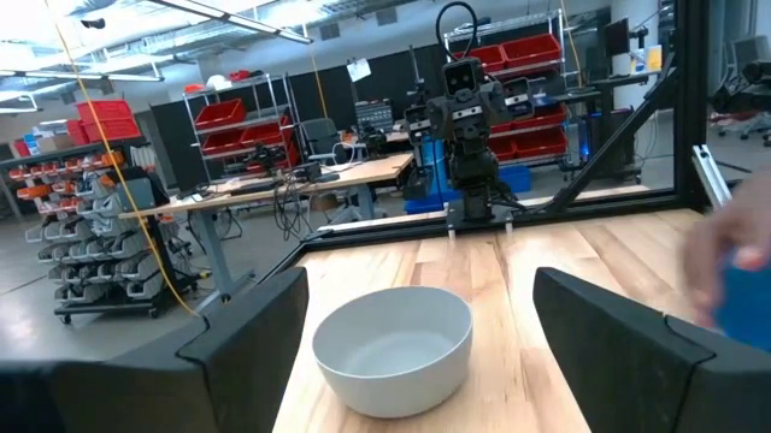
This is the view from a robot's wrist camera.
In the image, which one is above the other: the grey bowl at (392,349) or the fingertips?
The fingertips
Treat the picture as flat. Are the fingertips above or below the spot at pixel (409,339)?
Above
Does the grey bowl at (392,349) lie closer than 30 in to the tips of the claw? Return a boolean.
True
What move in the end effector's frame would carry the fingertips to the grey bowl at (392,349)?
Left: 0.3 in; down: 9.3 in; forward: 10.7 in
